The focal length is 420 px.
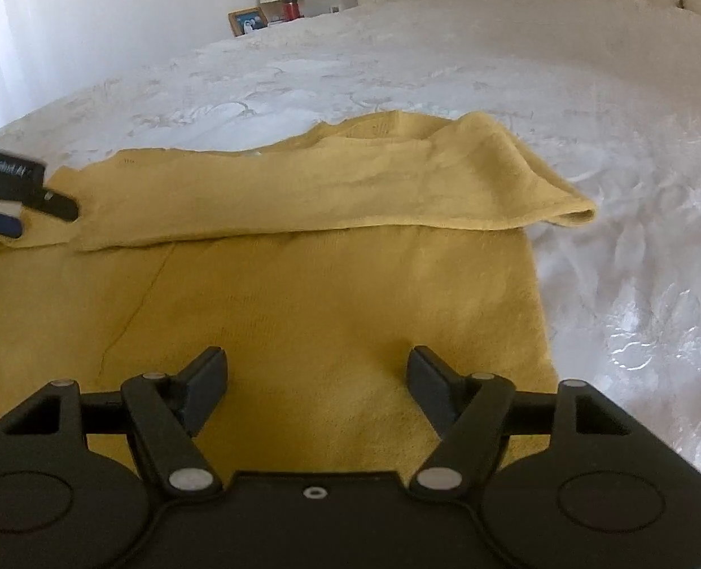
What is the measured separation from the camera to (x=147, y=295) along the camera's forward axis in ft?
0.655

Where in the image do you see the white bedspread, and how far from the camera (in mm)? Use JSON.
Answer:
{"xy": [595, 87], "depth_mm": 430}

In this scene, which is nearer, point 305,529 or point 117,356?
point 305,529

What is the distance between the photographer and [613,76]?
456 millimetres

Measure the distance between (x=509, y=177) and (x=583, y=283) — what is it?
2.98 inches

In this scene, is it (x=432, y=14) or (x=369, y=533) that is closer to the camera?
(x=369, y=533)

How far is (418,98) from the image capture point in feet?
1.453

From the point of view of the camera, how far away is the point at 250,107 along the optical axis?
19.58 inches

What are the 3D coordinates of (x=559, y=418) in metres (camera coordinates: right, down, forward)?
(0.043, 0.028, 0.076)

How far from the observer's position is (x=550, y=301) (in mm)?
180

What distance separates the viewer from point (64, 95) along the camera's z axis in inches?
44.60

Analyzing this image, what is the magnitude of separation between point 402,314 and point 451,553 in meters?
0.129

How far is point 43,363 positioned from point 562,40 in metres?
0.828

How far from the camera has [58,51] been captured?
1042 millimetres

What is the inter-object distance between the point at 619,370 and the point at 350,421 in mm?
121

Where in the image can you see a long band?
(341, 188)

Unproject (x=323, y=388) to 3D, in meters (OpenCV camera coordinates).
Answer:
(-0.009, 0.037, 0.148)

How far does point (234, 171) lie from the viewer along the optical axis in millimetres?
296

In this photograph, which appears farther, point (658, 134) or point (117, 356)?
point (658, 134)
